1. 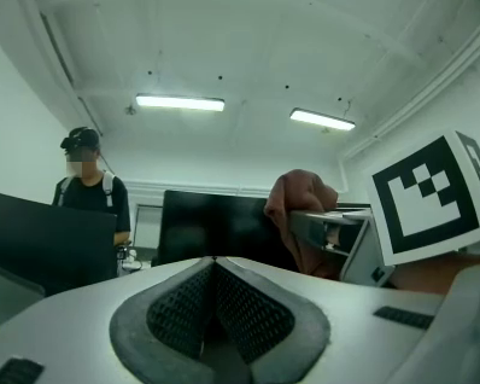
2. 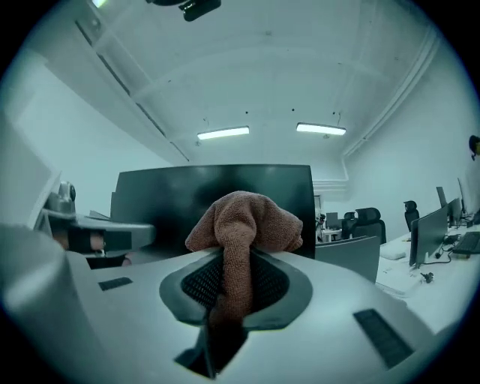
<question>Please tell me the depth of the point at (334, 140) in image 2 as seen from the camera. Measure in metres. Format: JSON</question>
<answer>{"value_m": 2.56}</answer>
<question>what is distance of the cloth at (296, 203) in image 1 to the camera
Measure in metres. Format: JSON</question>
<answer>{"value_m": 0.23}</answer>
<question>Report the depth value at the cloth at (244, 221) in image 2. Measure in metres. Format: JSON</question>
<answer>{"value_m": 0.10}</answer>
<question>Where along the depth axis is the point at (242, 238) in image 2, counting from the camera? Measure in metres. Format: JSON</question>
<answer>{"value_m": 0.09}</answer>
